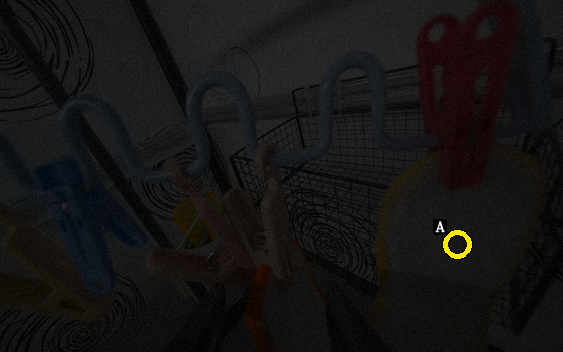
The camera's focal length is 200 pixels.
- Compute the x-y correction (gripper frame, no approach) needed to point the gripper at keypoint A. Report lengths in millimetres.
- right 87mm, up 18mm
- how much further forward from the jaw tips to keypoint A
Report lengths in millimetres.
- 9mm
